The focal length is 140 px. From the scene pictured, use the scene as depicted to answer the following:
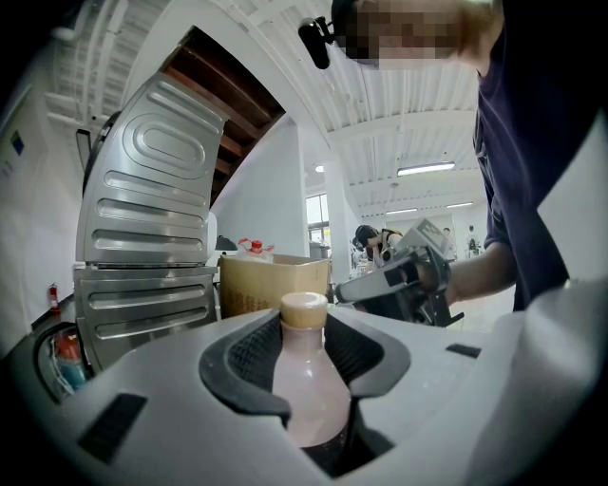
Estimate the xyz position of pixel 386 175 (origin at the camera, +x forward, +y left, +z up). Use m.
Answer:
(2.957, -1.961, 1.605)

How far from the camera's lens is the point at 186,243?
1.473 ft

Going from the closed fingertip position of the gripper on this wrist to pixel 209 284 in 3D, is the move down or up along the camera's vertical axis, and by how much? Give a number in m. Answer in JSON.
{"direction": "down", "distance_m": 0.120}

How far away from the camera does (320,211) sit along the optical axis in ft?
15.438

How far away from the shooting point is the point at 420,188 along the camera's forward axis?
11.639ft

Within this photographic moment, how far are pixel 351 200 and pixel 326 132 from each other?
2912mm

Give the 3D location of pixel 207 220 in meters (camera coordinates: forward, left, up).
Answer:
(0.533, 0.405, 0.091)

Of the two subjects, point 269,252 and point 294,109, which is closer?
point 269,252

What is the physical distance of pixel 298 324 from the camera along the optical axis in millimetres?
95

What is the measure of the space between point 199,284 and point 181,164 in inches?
18.88

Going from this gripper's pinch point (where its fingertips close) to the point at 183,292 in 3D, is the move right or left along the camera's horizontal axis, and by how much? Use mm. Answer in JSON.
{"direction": "left", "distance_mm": 445}

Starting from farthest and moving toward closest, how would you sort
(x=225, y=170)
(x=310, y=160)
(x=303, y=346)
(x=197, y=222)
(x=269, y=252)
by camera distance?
(x=310, y=160) → (x=225, y=170) → (x=269, y=252) → (x=197, y=222) → (x=303, y=346)

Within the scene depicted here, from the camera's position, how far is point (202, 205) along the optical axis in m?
0.515

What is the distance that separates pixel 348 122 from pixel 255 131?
125.4 centimetres

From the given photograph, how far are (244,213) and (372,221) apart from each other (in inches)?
232.87

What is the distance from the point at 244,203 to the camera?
5.247 feet

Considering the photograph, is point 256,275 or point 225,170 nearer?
point 256,275

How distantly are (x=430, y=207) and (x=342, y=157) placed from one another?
171.60 inches

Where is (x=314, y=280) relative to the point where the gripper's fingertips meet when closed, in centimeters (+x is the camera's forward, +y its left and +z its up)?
(67.9, -5.4, -16.3)

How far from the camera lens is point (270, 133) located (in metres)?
1.542

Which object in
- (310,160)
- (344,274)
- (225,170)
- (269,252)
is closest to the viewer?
(269,252)

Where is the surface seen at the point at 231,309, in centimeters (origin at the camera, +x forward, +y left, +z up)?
(76.3, 43.7, -40.9)

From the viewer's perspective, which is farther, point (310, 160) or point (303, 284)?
point (310, 160)

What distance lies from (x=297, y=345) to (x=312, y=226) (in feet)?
15.881

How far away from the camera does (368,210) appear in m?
5.414

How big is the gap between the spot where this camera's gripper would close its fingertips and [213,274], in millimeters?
590

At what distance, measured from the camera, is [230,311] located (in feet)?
2.524
